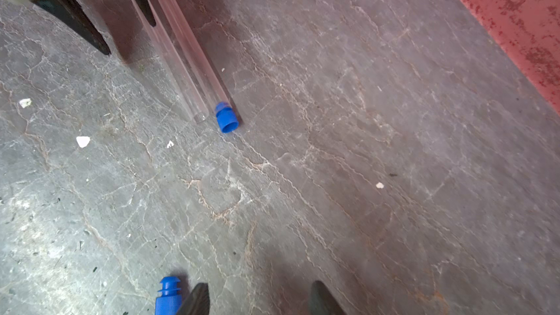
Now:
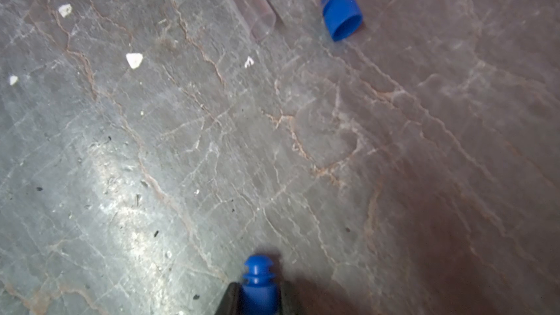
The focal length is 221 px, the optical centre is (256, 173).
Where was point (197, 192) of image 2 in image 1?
[129, 235]
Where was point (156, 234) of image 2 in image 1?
[94, 270]
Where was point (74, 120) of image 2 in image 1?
[28, 187]
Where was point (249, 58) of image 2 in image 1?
[170, 142]
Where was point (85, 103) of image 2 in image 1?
[39, 173]
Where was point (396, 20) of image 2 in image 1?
[264, 120]
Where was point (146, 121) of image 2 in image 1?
[90, 186]
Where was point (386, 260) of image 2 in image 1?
[258, 270]
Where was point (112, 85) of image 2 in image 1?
[63, 159]
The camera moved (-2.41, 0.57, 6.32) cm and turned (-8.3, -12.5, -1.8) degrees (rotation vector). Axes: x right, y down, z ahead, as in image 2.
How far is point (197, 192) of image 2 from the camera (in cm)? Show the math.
Same point in image 1: (129, 235)
Lens distortion: small
Corrected for the turn = (129, 235) rotated by (8.3, 12.5, 1.8) degrees = (188, 195)
Shift in x = 188 - 197 = -9 px, too small to triangulate
Depth ≈ 10.6 cm
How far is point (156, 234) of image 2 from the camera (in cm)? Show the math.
Same point in image 1: (94, 270)
Lens distortion: small, but non-square pixels can throw off triangulation
Depth ≈ 10.4 cm
